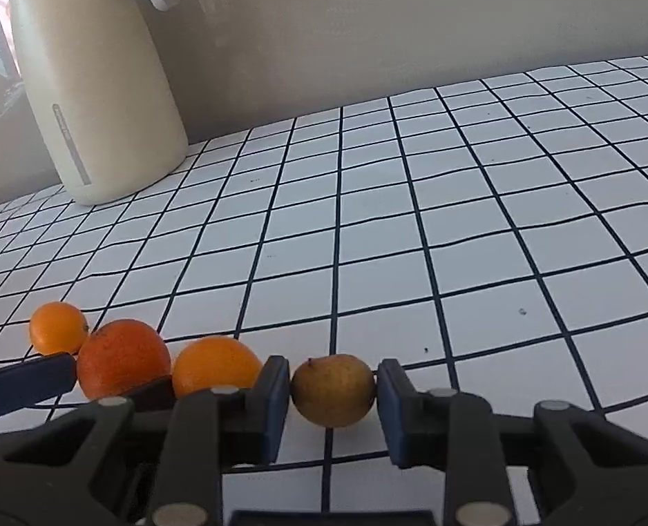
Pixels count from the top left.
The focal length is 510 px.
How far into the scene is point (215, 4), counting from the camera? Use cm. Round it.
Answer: 47 centimeters
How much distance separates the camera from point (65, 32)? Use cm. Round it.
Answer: 36 centimeters
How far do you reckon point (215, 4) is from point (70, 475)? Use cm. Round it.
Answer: 51 centimeters
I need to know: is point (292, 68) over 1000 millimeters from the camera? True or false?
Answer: False
